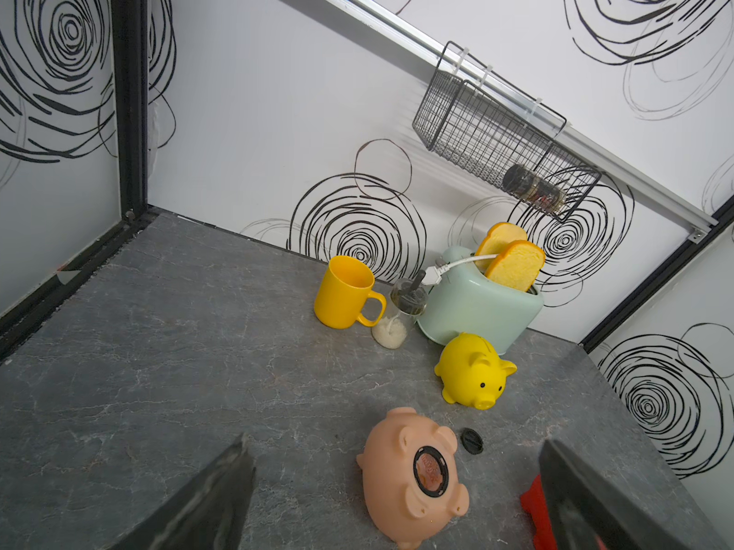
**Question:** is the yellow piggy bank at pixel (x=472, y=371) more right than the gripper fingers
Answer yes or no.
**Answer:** Yes.

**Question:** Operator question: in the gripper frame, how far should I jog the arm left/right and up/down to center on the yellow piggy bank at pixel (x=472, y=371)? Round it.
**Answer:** Right: 5 inches and down: 10 inches.

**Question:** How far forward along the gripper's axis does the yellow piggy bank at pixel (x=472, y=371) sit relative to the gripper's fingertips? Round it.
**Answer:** 12 inches.

